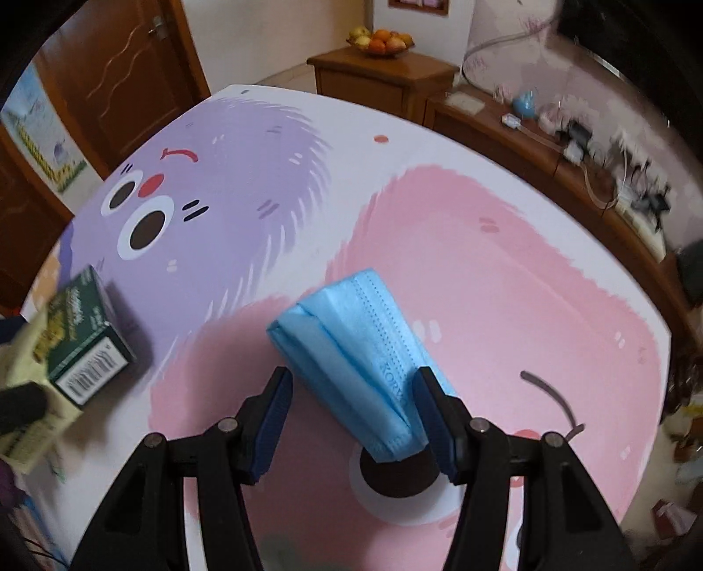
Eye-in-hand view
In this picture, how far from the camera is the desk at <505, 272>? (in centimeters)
14.8 cm
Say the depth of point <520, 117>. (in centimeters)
74.1 cm
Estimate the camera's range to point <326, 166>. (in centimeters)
18.2 cm
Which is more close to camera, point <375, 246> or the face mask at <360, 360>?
the face mask at <360, 360>
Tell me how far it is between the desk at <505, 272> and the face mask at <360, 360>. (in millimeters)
110 mm
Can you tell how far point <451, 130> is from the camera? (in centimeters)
80.6 cm
